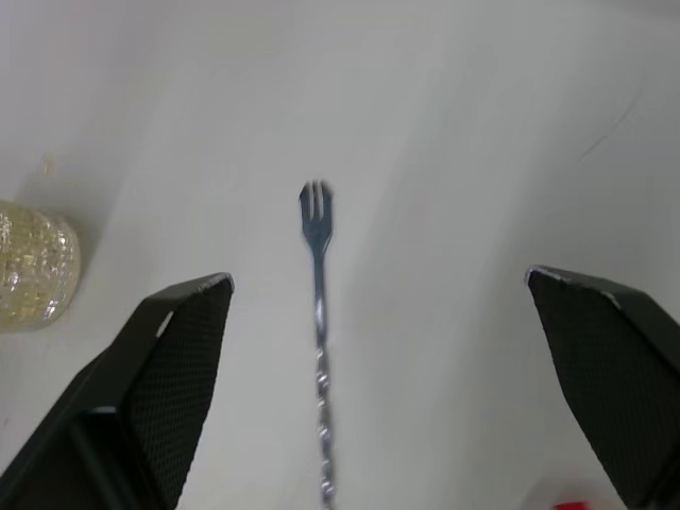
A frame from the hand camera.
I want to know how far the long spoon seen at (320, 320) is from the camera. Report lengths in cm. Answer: In this image, the depth of the long spoon seen at (320, 320) is roughly 17.5 centimeters.
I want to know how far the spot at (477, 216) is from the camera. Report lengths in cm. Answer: In this image, the depth of the spot at (477, 216) is roughly 16.4 centimeters.
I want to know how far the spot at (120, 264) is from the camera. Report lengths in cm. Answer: In this image, the depth of the spot at (120, 264) is roughly 20.8 centimeters.
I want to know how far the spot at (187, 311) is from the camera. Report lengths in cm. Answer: In this image, the depth of the spot at (187, 311) is roughly 7.6 centimeters.
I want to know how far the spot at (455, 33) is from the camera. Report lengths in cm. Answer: In this image, the depth of the spot at (455, 33) is roughly 17.6 centimeters.
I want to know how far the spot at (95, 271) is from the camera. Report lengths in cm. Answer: In this image, the depth of the spot at (95, 271) is roughly 21.2 centimeters.
